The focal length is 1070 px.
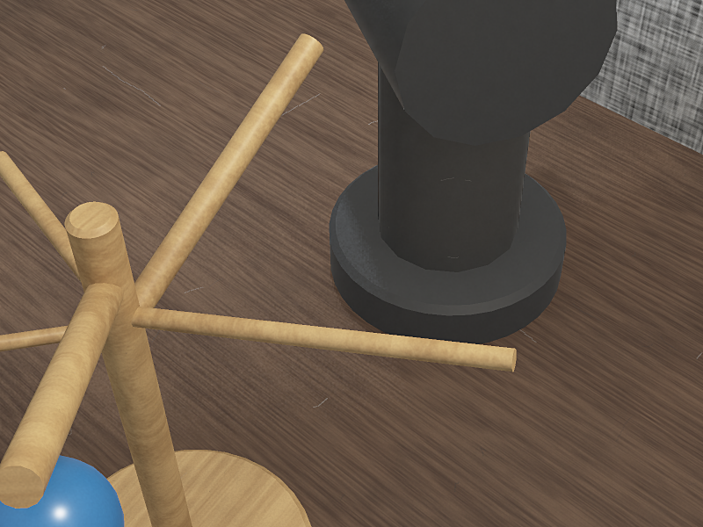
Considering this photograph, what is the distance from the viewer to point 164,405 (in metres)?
0.592

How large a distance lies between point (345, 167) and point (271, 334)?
0.378 m

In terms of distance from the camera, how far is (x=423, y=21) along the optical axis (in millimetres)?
461

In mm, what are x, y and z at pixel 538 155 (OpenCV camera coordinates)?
(128, -74, 734)

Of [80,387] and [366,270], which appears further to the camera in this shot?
[366,270]

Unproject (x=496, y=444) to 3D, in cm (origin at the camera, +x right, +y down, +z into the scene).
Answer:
(7.7, 9.6, 57.0)

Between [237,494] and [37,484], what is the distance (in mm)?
279

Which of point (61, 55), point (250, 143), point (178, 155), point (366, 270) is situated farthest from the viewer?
point (61, 55)

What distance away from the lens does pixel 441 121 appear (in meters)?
0.504

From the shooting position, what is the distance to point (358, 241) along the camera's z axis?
0.630 meters

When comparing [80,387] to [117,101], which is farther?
[117,101]

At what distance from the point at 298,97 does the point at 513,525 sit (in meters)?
0.375

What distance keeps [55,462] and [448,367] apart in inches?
13.97

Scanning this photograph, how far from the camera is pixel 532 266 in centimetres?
61.3

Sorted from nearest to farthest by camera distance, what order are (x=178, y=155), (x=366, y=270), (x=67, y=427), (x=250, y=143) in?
(x=67, y=427) < (x=250, y=143) < (x=366, y=270) < (x=178, y=155)

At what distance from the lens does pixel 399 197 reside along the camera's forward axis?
0.586 meters

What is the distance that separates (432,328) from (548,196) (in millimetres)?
119

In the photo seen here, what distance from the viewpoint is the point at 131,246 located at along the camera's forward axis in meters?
0.680

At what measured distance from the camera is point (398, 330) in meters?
0.613

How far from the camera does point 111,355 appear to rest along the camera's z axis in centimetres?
38.9

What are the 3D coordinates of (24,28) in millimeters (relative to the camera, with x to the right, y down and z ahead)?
(-260, -187, 854)

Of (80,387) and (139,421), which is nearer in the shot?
(80,387)

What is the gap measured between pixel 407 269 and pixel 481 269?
4.3 cm
